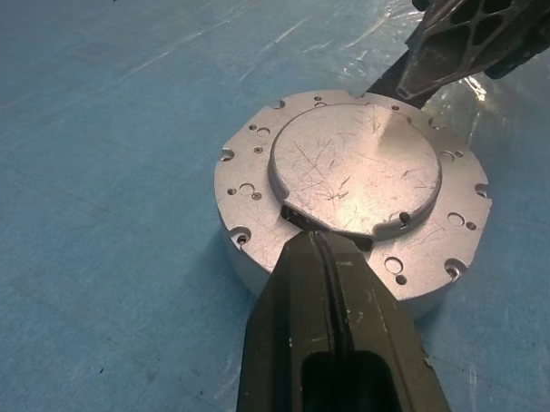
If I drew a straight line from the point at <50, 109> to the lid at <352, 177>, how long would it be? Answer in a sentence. The lid at <352, 177> lies at a distance from the point at <50, 109> of about 0.208 meters.
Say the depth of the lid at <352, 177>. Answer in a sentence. Relative to the camera, the lid at <352, 177> sits at a depth of 0.115 meters.
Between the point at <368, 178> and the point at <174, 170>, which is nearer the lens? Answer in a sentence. Of the point at <368, 178> and the point at <174, 170>, the one nearer the lens is the point at <368, 178>.
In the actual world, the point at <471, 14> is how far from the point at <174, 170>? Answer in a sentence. Going straight from the point at <471, 14> to the point at <174, 170> covers 0.146 meters.
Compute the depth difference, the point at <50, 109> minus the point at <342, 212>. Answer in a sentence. The extra depth of the point at <50, 109> over the point at <342, 212> is 0.119 meters.
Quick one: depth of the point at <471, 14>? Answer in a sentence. The picture puts the point at <471, 14> at a depth of 0.125 meters.
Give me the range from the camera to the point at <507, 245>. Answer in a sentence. Measured from the camera, the point at <507, 245> is 0.157 meters away.
